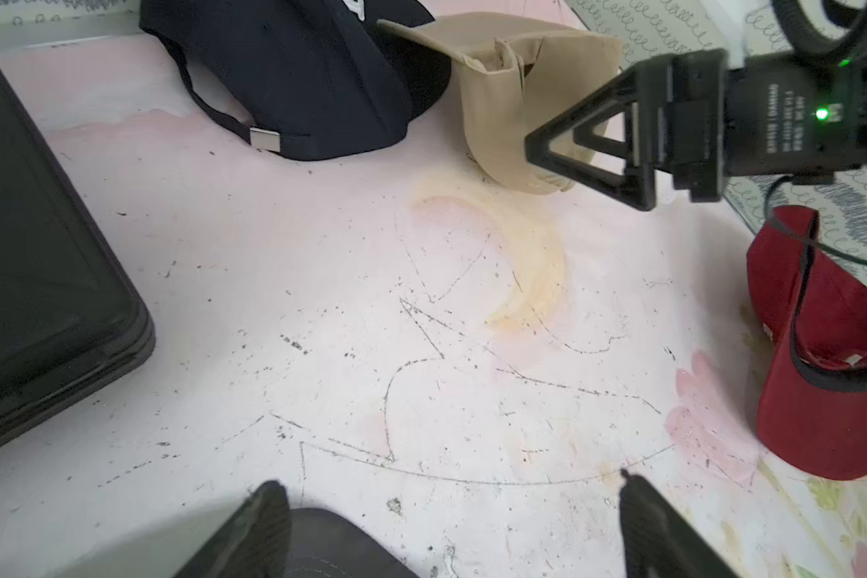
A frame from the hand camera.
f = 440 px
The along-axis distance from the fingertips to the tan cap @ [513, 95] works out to 240 millimeters.
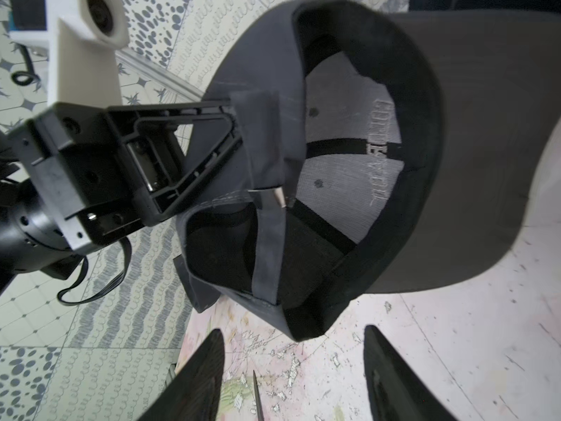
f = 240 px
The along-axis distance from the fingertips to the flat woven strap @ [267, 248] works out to 55 millimeters.
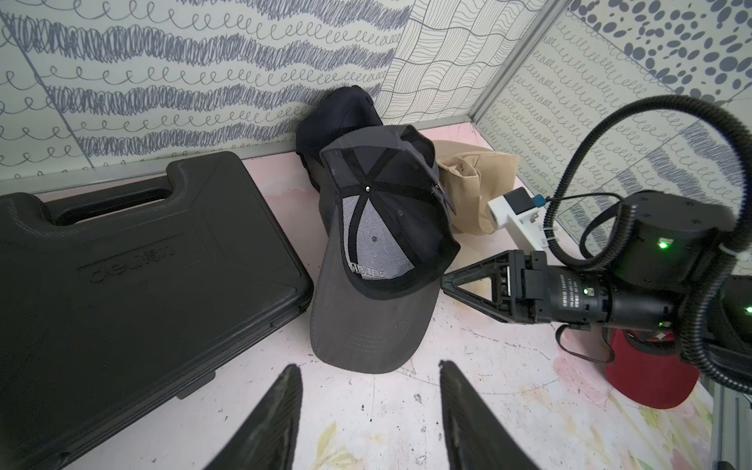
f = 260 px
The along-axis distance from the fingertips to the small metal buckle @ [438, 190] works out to 228 millimeters.
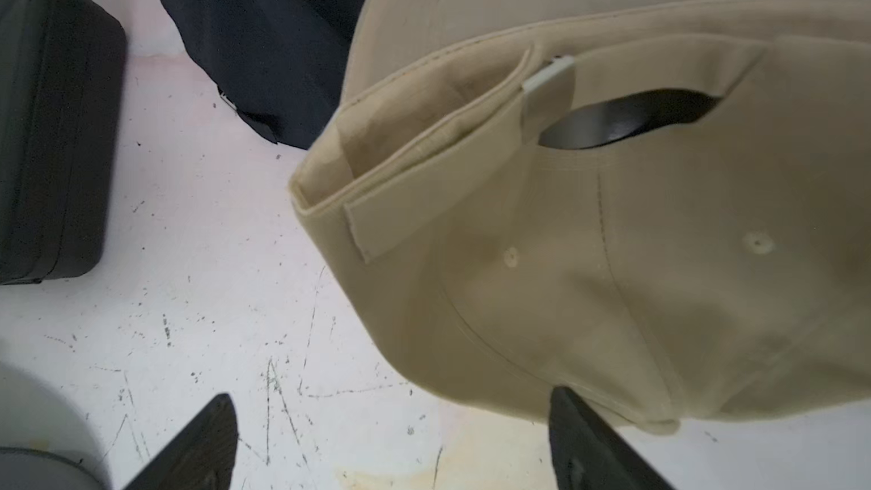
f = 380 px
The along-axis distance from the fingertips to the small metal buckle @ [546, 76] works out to 52 millimeters.
